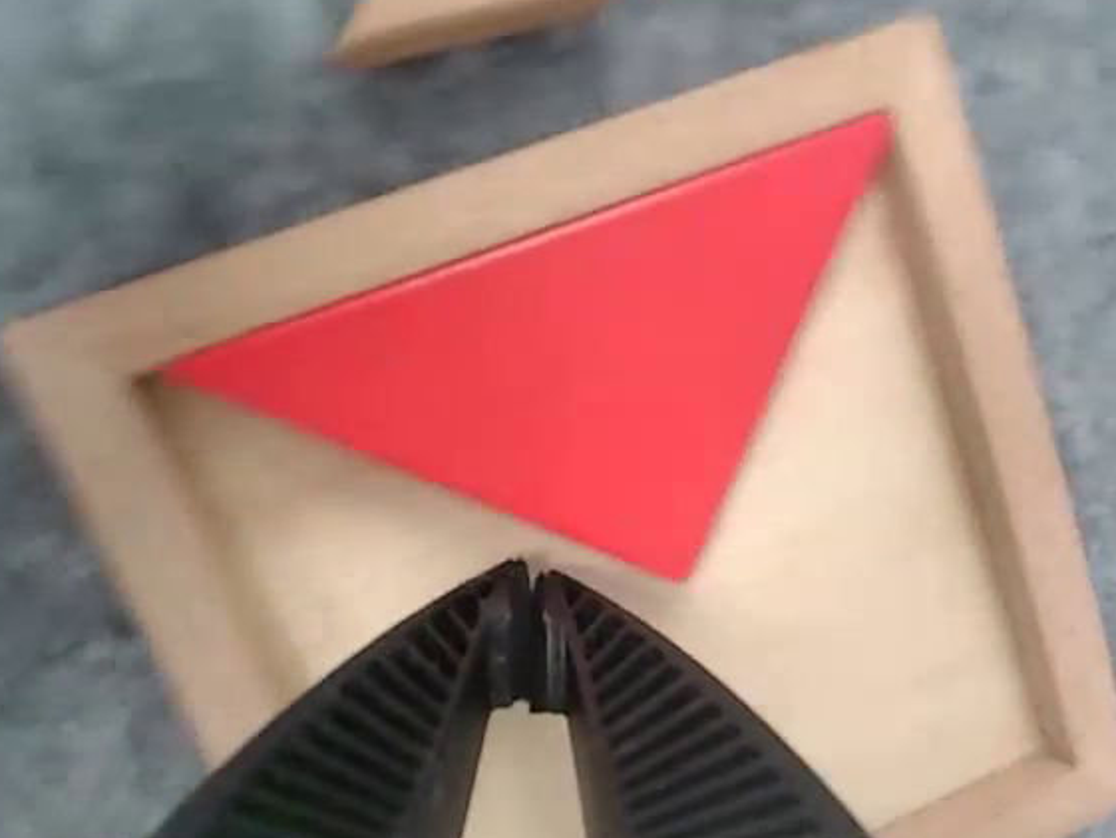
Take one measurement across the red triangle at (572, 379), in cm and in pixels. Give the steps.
True size ≈ 4.9 cm
Edges: (522, 237), (639, 567)
Size in the image = √((639 - 522)² + (567 - 237)²) = 350 px
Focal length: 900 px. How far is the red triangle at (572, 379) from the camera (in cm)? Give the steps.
Depth = focal length × true size / size in the image = 900 × 4.9 / 350 = 12.6 cm
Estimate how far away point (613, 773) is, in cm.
9.0
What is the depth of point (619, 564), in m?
0.134
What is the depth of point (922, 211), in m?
0.131
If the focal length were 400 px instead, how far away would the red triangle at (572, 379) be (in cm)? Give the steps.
Depth = focal length × true size / size in the image = 400 × 4.9 / 350 = 5.6 cm
